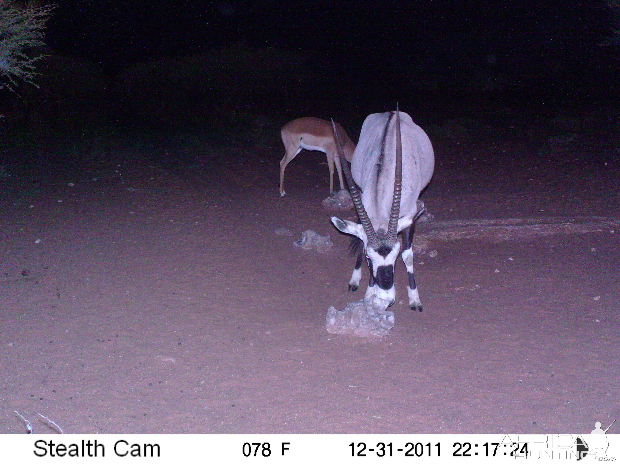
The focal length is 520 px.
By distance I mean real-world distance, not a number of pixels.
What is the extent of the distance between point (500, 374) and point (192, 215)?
199 inches

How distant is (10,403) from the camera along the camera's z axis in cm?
351

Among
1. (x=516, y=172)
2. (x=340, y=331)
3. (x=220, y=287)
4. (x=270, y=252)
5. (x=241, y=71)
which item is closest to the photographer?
(x=340, y=331)

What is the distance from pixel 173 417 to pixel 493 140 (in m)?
10.8

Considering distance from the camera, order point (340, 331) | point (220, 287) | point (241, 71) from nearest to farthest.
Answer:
point (340, 331) < point (220, 287) < point (241, 71)

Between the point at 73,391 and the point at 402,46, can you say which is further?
the point at 402,46

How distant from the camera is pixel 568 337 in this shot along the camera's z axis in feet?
14.4

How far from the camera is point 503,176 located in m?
9.50

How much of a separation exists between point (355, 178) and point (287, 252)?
4.21ft

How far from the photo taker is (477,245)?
21.4ft

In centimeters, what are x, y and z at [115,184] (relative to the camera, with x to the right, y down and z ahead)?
(-331, -81, 880)

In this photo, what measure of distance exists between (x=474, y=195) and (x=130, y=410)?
6.63 meters

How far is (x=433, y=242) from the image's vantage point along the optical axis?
669 centimetres

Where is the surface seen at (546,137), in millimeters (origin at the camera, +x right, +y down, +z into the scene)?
(5522, -2224, 12023)

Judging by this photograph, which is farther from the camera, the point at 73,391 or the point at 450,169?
the point at 450,169

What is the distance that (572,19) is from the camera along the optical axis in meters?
21.2

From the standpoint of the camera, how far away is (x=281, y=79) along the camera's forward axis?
22.7m

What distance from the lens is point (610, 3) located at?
9.31 m

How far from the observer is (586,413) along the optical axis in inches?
136

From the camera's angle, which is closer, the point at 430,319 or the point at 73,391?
the point at 73,391

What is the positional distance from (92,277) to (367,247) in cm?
294

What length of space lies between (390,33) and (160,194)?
19.2 metres

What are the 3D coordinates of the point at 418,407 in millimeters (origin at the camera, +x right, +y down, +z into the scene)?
(759, 1221, 3596)
